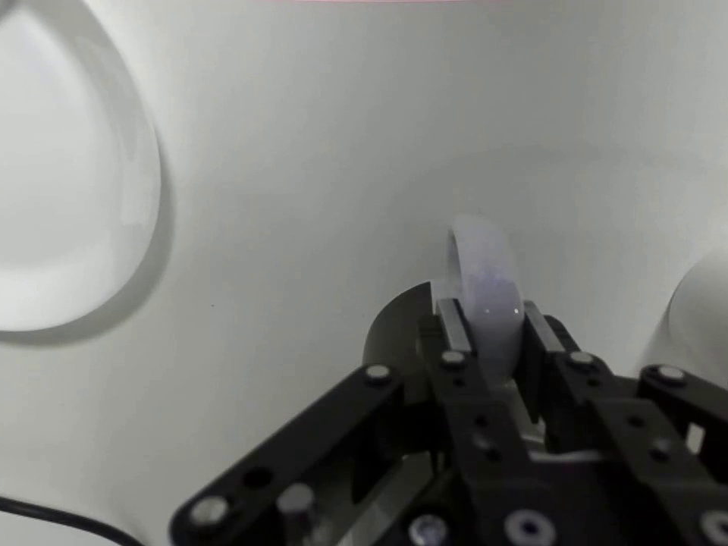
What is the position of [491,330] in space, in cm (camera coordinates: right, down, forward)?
(3.8, 1.7, 15.4)

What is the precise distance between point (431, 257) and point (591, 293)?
81 mm

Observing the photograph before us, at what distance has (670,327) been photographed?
0.25 m

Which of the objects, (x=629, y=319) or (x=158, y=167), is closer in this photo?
(x=158, y=167)

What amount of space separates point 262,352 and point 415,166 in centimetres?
12.9

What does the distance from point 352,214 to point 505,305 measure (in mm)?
111

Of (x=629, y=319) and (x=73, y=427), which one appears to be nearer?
(x=629, y=319)

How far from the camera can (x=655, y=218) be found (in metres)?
0.23

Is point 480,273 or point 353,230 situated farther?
point 353,230

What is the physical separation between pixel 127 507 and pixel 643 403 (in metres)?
0.34

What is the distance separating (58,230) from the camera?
26.1cm

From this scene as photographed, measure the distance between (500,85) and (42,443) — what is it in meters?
0.33

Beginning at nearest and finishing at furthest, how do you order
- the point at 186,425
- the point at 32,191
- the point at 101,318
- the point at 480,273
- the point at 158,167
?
the point at 480,273
the point at 158,167
the point at 32,191
the point at 101,318
the point at 186,425

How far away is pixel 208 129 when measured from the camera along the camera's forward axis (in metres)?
0.24

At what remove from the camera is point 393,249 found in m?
0.25

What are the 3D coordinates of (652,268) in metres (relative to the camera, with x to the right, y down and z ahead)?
(0.139, -0.002, 0.244)

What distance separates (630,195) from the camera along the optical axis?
0.23 metres

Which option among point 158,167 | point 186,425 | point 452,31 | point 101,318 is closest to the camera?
point 452,31

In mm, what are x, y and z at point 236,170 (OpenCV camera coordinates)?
(-59, -48, 243)

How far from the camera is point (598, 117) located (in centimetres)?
22.0

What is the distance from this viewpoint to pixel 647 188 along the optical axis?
9.03 inches

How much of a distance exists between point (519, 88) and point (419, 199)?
64 millimetres

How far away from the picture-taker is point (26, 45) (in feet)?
0.74
